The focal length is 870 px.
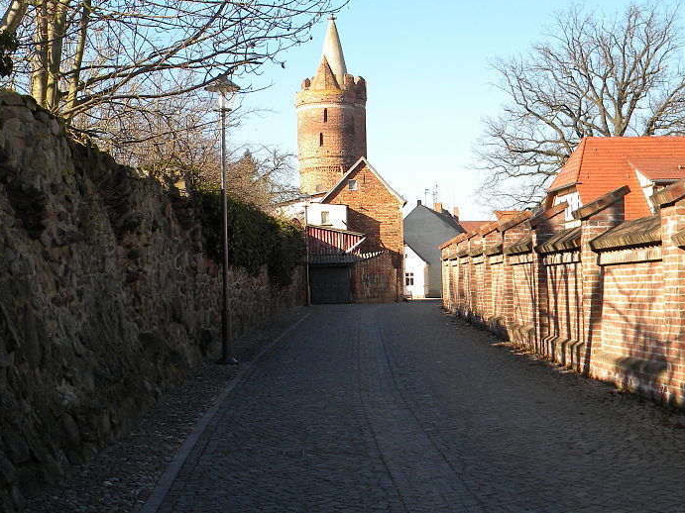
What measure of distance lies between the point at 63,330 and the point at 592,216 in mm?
8102

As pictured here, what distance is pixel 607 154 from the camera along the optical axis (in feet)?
119

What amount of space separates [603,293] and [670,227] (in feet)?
10.5

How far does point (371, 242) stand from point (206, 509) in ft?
193

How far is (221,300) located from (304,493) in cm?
1379

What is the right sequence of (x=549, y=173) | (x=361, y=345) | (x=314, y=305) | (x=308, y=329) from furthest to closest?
(x=314, y=305) → (x=549, y=173) → (x=308, y=329) → (x=361, y=345)

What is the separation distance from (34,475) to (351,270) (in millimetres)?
51164

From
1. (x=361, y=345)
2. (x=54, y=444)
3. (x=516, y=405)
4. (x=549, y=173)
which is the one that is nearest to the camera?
(x=54, y=444)

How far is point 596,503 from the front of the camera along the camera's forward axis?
6.07 meters

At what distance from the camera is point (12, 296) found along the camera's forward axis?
6944 millimetres

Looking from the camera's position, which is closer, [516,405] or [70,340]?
[70,340]

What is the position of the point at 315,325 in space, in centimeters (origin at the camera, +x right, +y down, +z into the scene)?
(-89, 228, 2887)

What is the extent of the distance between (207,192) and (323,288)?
37.9 m

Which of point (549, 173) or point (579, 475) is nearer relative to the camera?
point (579, 475)

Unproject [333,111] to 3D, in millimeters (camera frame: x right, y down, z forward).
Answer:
(-759, -12281, 72924)

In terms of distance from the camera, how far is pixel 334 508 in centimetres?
610

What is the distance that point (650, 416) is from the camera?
9.48 metres

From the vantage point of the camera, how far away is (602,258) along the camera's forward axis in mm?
12545

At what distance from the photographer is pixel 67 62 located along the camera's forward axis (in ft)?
42.1

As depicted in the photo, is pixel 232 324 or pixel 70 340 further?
pixel 232 324

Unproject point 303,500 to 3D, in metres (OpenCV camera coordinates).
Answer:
(-0.28, 1.76, 6.33)

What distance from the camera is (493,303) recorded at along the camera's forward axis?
2303 centimetres

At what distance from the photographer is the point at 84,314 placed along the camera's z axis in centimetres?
927
